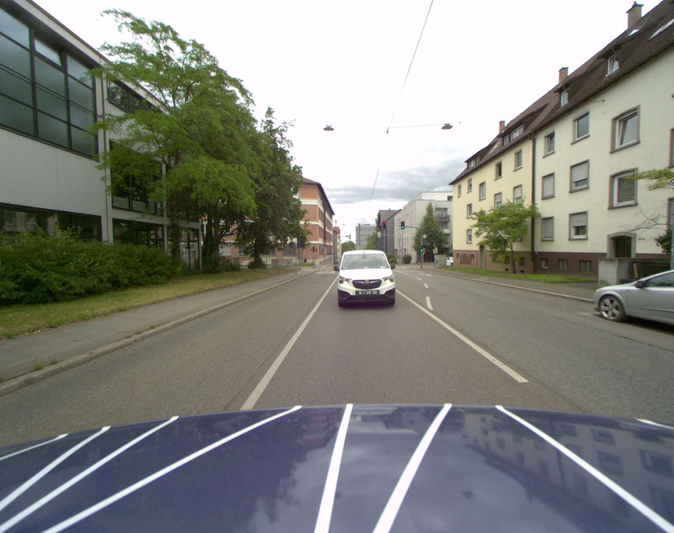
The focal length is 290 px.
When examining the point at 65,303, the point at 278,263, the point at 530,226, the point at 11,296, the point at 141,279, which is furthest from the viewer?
the point at 278,263

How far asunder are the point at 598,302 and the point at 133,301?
13921 mm

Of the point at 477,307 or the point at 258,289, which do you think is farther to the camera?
the point at 258,289

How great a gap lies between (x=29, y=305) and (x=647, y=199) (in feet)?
78.0

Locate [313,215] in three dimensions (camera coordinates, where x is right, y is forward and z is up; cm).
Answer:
(-421, 5581, 969)

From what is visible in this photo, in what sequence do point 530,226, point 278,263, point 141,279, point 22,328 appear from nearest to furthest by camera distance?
point 22,328 → point 141,279 → point 530,226 → point 278,263

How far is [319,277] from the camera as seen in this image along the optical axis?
83.7 feet

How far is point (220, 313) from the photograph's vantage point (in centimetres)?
937

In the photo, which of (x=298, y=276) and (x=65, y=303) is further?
(x=298, y=276)

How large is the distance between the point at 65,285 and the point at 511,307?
1417 cm

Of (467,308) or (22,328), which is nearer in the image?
(22,328)

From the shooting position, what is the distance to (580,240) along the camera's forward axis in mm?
16653

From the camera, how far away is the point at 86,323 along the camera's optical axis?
7.39m

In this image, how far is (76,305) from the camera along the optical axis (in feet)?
31.2

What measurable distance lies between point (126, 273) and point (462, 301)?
44.3ft

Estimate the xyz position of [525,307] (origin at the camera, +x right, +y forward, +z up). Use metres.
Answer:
(6.50, 9.77, -1.39)

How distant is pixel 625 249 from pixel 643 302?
11.2m

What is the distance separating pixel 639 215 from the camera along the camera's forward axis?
509 inches

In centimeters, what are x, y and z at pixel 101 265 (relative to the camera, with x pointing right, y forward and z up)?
(-836, 1084, 5)

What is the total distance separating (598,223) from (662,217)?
3.24m

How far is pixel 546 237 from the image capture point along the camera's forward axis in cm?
1964

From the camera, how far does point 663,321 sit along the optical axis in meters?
5.59

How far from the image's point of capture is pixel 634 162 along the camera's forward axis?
13.1m
